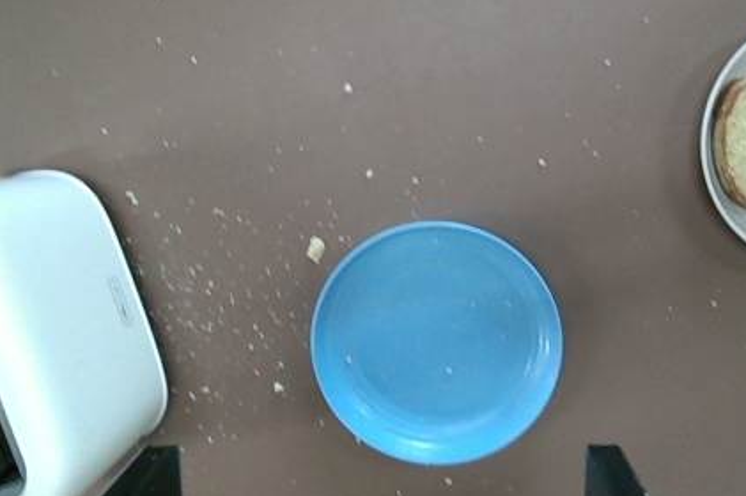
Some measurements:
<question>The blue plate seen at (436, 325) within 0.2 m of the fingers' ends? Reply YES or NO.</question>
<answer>NO.</answer>
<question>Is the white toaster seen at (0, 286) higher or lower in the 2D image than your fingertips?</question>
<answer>Higher.</answer>
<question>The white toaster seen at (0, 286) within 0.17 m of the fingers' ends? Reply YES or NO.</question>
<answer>NO.</answer>
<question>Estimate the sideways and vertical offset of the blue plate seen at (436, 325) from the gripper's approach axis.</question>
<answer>0.016 m right, 0.072 m down.</answer>
